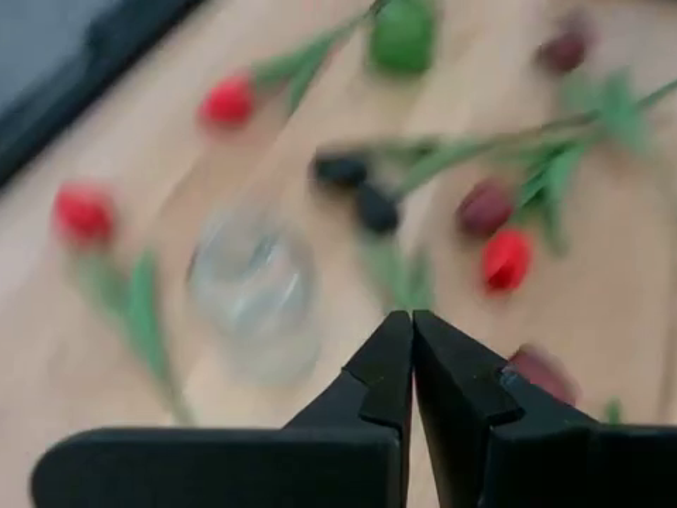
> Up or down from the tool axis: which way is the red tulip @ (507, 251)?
down
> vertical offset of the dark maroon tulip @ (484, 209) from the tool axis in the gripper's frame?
25 mm down
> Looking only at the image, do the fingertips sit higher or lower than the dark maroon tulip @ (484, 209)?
lower
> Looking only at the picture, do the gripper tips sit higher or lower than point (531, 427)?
higher
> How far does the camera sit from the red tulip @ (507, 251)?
311 mm
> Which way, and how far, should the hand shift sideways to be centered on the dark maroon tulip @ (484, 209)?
76 mm to the right
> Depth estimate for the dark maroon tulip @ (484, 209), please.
333 mm
